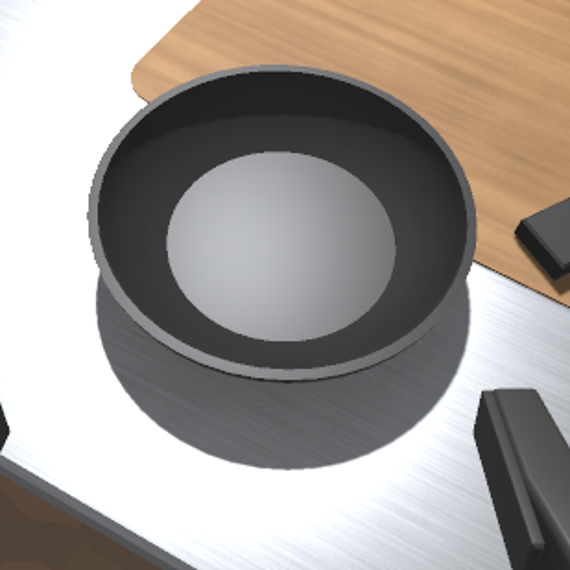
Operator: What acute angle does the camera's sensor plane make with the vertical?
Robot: 59°
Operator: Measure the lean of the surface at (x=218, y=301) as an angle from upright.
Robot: 90°
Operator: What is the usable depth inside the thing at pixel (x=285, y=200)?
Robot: 0.018 m
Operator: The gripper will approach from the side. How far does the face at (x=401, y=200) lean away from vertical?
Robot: 56°
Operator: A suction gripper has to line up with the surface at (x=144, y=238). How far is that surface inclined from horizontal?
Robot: 35°
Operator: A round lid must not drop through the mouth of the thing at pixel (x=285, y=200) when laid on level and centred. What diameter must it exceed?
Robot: 0.096 m
